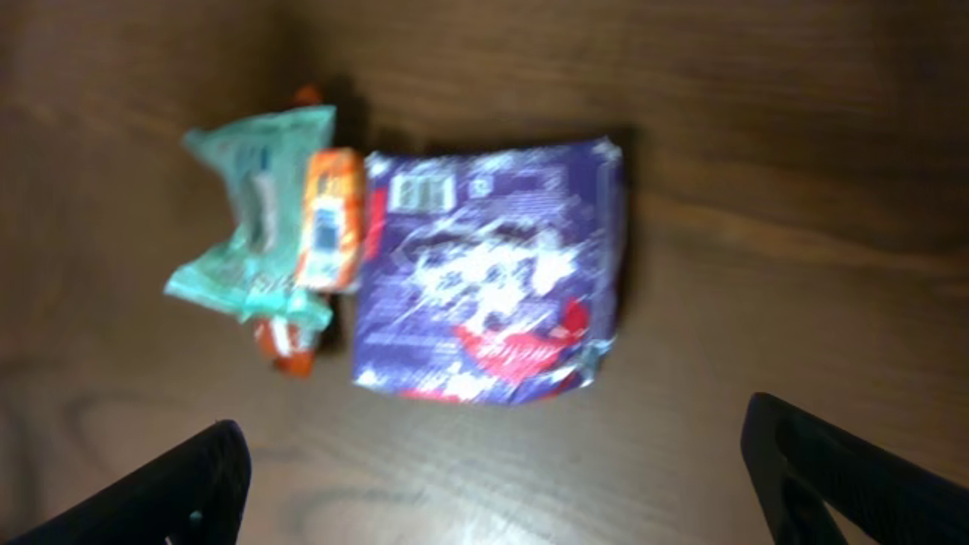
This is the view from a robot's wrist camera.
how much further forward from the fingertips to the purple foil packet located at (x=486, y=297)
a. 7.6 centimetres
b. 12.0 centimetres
b. 12.0 centimetres
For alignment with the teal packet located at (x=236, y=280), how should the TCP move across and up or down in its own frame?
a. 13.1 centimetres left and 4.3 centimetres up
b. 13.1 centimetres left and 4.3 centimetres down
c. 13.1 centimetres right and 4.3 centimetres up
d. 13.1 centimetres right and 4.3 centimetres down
b. 13.1 centimetres left and 4.3 centimetres down
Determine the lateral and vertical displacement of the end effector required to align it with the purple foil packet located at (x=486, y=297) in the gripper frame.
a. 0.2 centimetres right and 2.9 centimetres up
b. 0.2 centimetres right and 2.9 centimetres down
b. 0.2 centimetres right and 2.9 centimetres down
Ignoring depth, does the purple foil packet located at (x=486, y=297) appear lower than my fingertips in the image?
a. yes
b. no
b. no
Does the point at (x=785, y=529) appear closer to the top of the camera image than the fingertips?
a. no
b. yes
a. no
